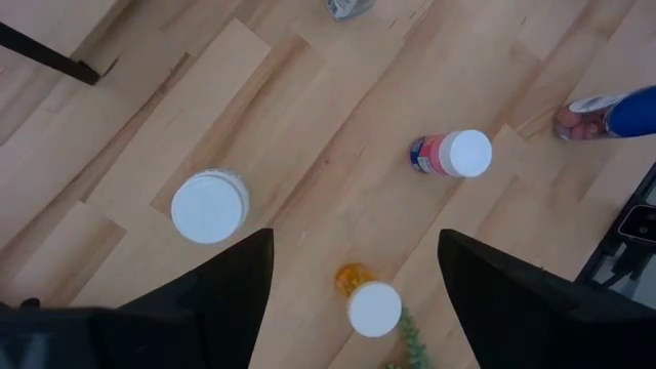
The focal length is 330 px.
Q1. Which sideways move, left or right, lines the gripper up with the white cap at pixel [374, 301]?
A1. right

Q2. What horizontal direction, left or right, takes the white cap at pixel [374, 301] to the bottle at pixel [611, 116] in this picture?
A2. right

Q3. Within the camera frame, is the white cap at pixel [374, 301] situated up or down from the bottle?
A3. down

